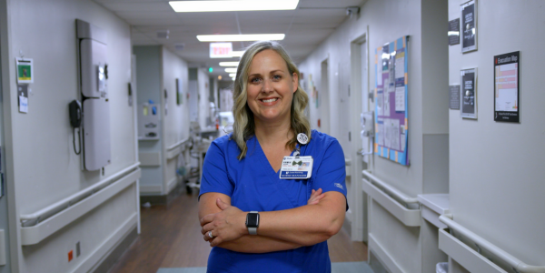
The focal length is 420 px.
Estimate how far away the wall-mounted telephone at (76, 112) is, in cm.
325.0
